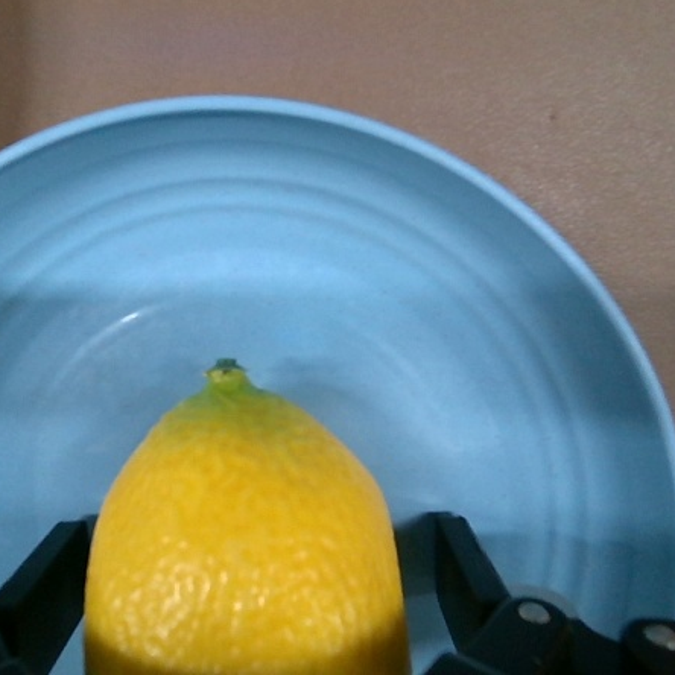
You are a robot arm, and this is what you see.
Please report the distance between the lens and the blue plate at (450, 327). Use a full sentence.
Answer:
Measured from the camera, the blue plate at (450, 327) is 133 mm away.
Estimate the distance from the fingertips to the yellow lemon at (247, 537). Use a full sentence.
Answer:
The distance from the fingertips to the yellow lemon at (247, 537) is 75 mm.
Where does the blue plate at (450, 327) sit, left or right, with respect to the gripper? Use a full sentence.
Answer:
To bring the tool in line with the blue plate at (450, 327), nudge it right.
